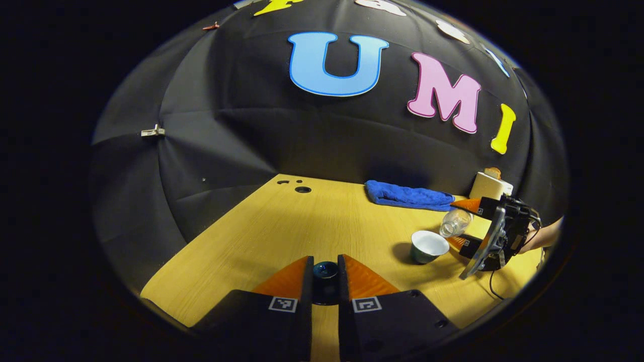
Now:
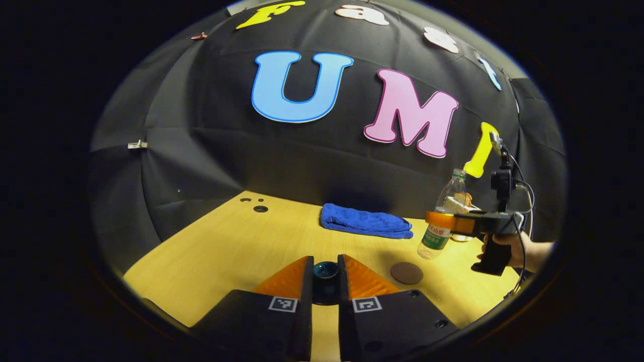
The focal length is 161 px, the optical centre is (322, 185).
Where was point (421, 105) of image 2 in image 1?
[452, 85]
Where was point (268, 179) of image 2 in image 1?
[308, 157]
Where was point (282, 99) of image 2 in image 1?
[324, 74]
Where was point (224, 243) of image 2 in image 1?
[277, 227]
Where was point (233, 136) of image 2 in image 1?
[267, 113]
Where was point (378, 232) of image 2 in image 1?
[427, 205]
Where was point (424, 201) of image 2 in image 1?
[460, 176]
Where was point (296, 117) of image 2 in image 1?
[341, 91]
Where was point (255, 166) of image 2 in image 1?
[294, 144]
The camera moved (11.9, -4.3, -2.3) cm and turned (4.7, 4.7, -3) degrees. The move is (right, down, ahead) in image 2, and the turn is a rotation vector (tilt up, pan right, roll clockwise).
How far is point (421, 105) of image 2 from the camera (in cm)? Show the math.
In image 1: (452, 85)
Lens distortion: too large to triangulate
Estimated depth ~ 41.8 cm
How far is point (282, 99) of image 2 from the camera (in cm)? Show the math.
In image 1: (324, 74)
Lens distortion: too large to triangulate
Estimated depth ~ 43.9 cm
